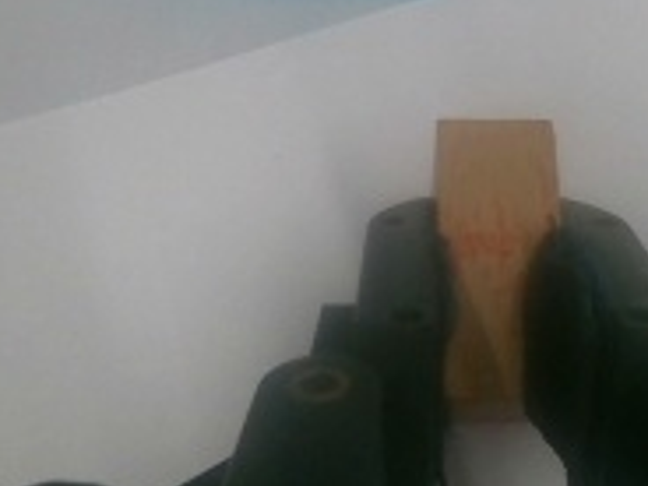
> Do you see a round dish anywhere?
No
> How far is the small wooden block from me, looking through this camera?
Approx. 9.4 centimetres
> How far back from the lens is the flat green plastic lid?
There isn't a flat green plastic lid in this view.
